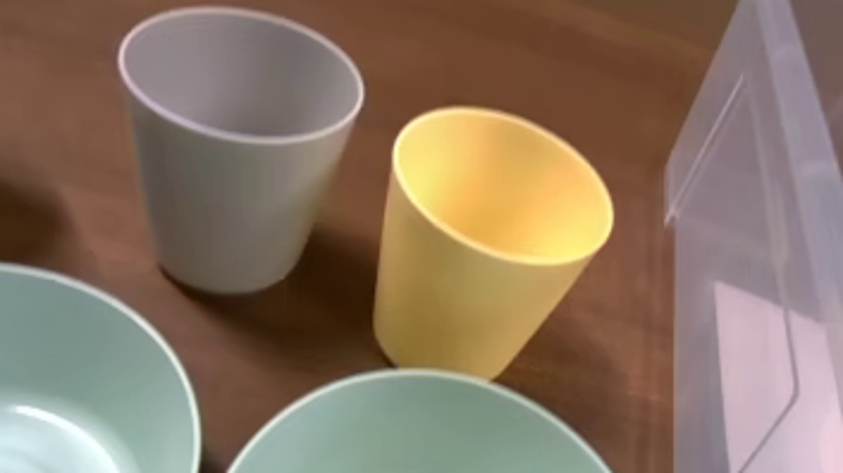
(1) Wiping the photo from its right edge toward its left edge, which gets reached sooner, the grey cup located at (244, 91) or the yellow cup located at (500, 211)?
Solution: the yellow cup
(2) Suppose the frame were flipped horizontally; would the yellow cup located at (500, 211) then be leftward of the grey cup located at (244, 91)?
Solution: yes
